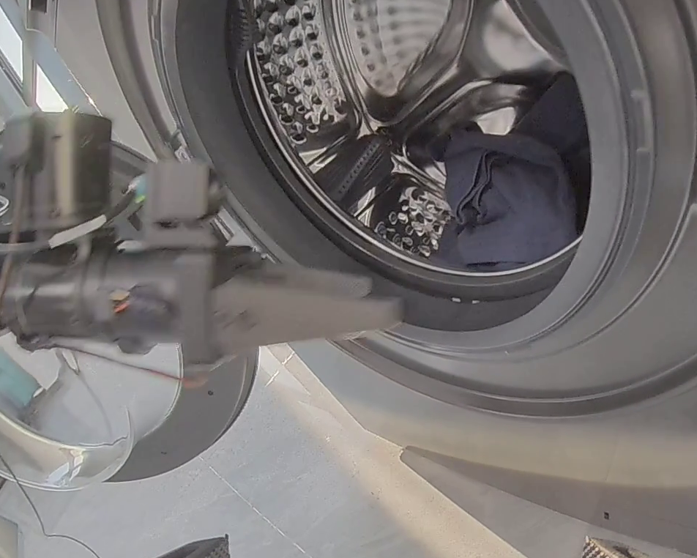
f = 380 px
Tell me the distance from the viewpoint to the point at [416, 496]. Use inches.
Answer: ~19.9in.
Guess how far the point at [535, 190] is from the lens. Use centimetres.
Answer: ~29.9cm.
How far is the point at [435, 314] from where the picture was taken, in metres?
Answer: ~0.312m.
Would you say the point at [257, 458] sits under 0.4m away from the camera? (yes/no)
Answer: No.
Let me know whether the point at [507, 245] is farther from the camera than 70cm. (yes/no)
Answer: No.
